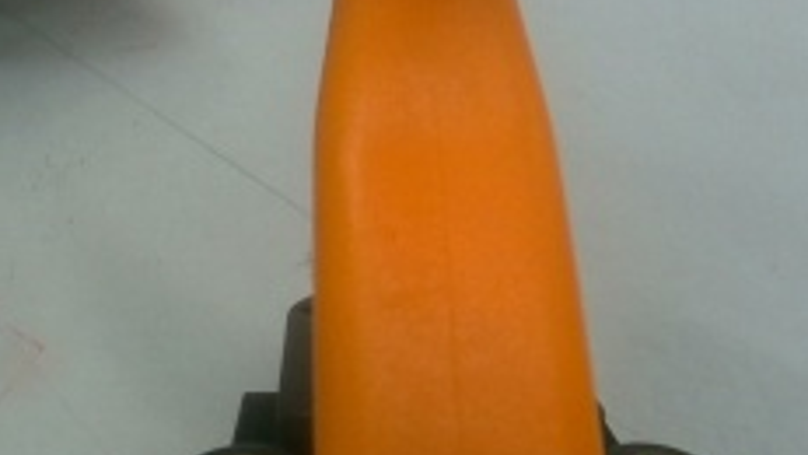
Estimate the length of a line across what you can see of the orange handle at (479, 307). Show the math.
True size ≈ 2.6 cm
Edge pixels: (316, 313), (578, 304)
Apparent size = √((578 − 316)² + (313 − 304)²) = 262 px
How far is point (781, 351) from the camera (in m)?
0.183
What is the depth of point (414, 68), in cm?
8.4
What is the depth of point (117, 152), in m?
0.275
